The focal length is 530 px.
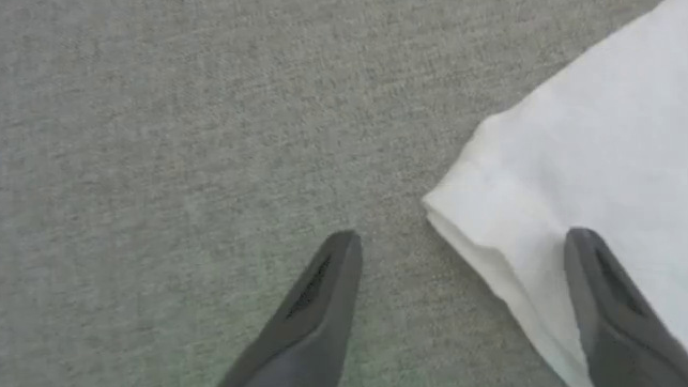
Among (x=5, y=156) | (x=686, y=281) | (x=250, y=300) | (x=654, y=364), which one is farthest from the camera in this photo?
(x=5, y=156)

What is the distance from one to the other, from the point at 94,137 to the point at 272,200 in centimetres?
4.8

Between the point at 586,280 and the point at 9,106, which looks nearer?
the point at 586,280

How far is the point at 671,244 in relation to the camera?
9.5cm

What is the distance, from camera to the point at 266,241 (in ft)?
0.383

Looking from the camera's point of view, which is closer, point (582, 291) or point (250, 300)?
point (582, 291)

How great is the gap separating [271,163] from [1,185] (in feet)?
0.219

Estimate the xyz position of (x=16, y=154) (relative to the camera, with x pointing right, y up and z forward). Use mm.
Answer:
(-78, 9, 141)

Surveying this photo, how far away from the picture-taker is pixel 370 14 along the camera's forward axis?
12.8cm

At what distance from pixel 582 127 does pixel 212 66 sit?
0.088m

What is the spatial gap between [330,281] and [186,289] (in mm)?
41

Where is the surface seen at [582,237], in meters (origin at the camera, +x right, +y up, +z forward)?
(0.045, -0.008, 0.092)

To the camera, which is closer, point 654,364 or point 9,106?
point 654,364

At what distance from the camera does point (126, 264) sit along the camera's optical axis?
0.405 feet

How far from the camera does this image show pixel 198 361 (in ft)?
0.371

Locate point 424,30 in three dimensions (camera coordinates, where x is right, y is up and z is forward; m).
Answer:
(0.019, 0.039, 0.123)

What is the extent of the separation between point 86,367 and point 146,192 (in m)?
0.039

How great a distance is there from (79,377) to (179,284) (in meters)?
0.028

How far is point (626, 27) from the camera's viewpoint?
0.358ft

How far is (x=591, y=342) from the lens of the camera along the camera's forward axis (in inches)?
3.07

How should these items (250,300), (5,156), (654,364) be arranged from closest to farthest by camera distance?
1. (654,364)
2. (250,300)
3. (5,156)

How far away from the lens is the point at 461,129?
4.45 inches

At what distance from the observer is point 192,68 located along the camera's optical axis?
0.445ft
